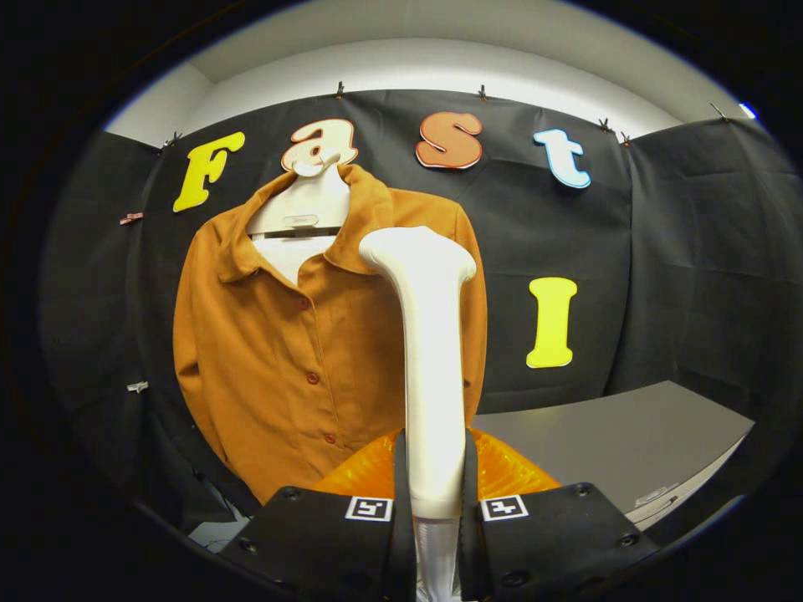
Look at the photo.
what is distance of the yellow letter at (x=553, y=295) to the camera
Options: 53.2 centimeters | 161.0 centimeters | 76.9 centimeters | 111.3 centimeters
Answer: 76.9 centimeters
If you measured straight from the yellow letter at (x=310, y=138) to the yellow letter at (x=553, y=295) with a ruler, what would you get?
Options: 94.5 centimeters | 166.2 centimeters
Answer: 94.5 centimeters
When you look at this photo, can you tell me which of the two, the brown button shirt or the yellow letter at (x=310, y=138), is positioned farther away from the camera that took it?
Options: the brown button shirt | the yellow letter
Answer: the yellow letter
